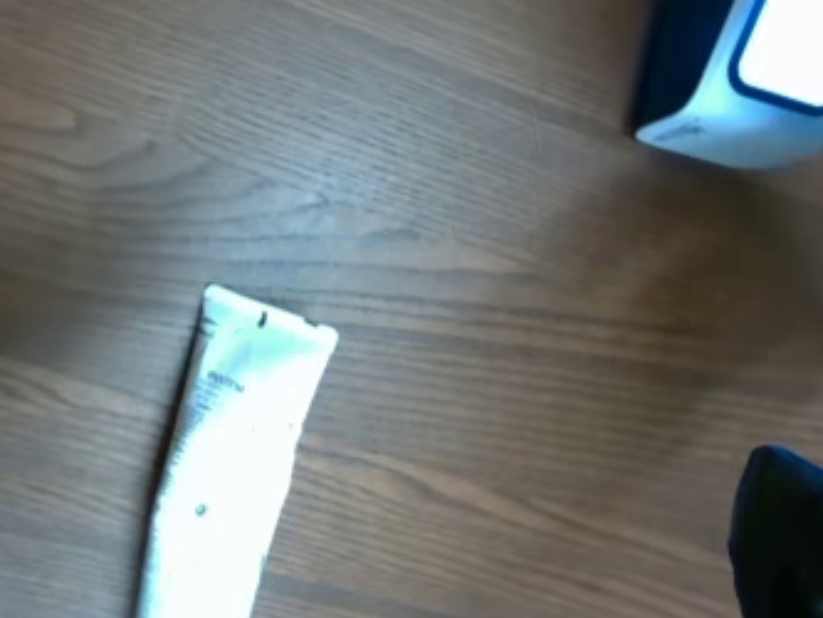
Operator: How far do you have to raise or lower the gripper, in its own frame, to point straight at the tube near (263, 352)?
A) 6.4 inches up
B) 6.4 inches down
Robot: B)
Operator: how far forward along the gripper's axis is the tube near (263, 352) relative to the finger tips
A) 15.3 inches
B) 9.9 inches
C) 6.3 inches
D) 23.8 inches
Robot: B)
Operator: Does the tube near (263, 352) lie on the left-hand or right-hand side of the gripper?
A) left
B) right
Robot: A)
